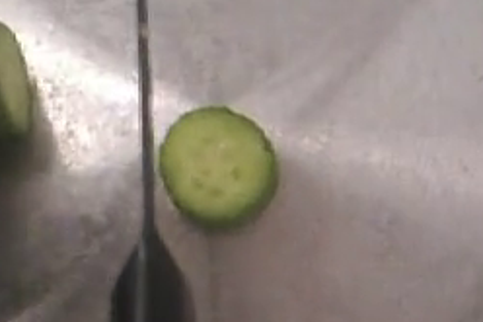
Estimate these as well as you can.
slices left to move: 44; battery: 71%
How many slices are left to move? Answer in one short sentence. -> There are 44 slices left to move.
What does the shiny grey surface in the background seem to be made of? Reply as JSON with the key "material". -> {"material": "metal"}
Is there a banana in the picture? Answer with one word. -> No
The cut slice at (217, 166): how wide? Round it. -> 1 inch
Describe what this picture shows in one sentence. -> A round green slice that looks like cucumber lies on a shiny grey surface beside a thin dark tool, with part of another green piece at the left edge.
